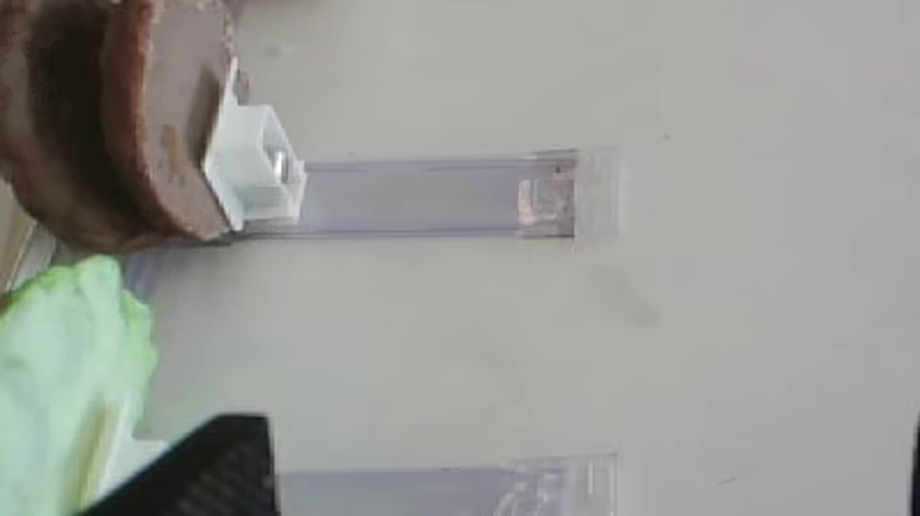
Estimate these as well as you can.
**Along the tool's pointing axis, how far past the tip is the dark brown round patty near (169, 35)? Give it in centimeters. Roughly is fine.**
25 centimeters more.

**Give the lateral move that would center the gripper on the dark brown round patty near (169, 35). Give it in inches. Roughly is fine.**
That's 5 inches to the left.

